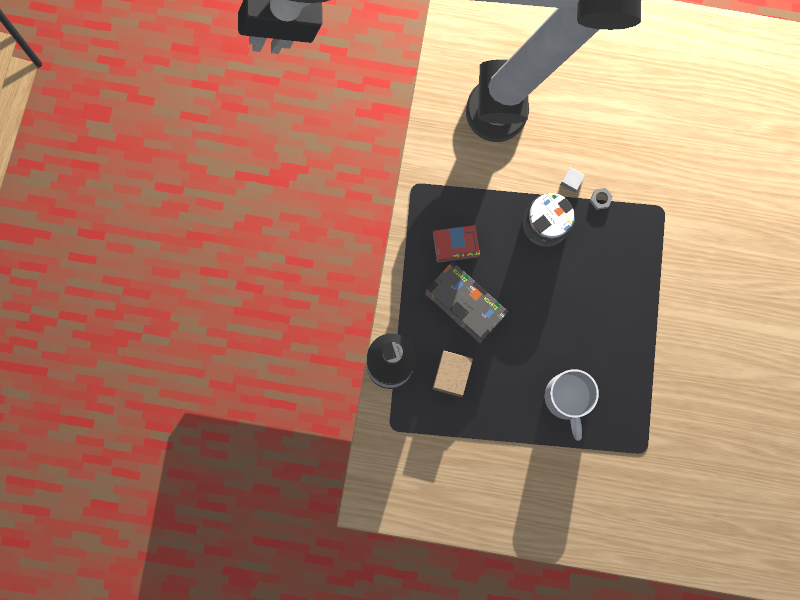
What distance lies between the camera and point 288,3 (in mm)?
2253

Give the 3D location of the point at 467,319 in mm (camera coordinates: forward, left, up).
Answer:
(2679, -109, -32)

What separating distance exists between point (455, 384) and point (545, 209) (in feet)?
1.05

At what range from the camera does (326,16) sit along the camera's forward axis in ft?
11.52

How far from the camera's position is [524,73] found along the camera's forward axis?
242.9cm

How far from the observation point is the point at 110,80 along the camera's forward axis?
3.49 meters

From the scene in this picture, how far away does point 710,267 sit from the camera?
277.3 centimetres

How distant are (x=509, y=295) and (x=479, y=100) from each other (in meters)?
0.34

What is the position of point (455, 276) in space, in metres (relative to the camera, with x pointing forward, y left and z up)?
(2.686, -0.090, 0.038)

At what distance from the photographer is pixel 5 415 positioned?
3.40 meters

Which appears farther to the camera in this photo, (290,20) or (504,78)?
(504,78)

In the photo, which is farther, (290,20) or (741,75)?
(741,75)

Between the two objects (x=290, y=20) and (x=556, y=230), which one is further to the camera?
(x=556, y=230)

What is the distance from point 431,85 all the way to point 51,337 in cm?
108.9

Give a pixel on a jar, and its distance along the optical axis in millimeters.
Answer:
(548,220), 2678 millimeters

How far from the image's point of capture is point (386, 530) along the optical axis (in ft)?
8.91

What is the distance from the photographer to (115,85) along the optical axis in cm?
348.5

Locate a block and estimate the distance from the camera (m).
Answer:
(572,180), 2.755 m

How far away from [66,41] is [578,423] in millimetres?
1493
